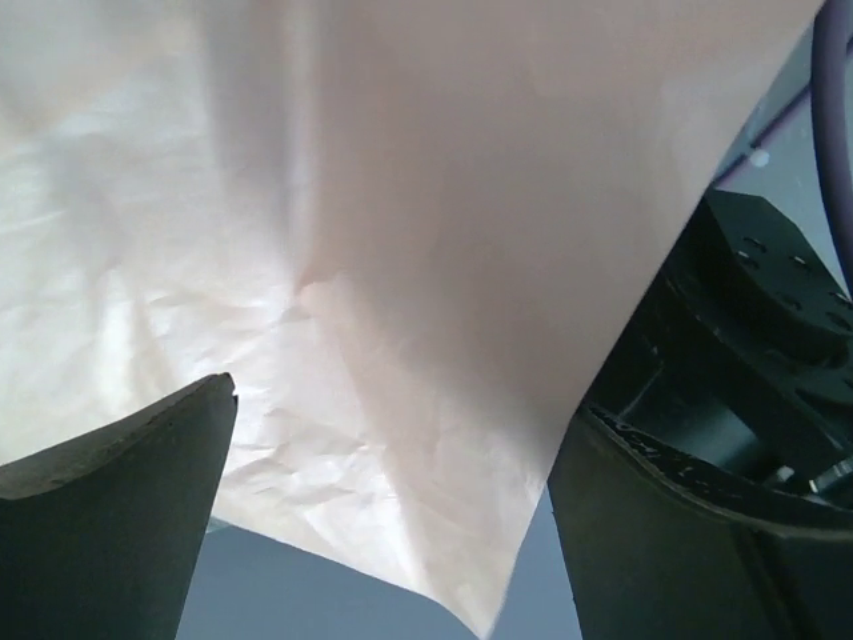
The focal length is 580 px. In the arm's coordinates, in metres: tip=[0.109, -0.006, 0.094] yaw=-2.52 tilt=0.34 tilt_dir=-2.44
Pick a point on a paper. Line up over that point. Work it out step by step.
Paper: at (344, 200)
Where the gripper would land: (307, 187)
Gap right in the image ≈ 0.013 m
Gap up in the image ≈ -0.004 m
Image right, in the arm's axes = (cos(yaw), sin(yaw)) = (cos(-2.52), sin(-2.52)) = (-0.813, -0.582)
Image up, in the arm's axes = (-sin(yaw), cos(yaw)) = (0.582, -0.813)
Move = gap right × image right + gap up × image up = 0.013 × (-0.813, -0.582) + (-0.004) × (0.582, -0.813) = (-0.013, -0.004) m
Goal = tip + move = (0.109, -0.006) + (-0.013, -0.004) = (0.096, -0.010) m
Distance to move = √((-0.013)² + (-0.004)²) = 0.014 m
Lined up before the move (within 0.02 m)? 0.014 < 0.02, so yes
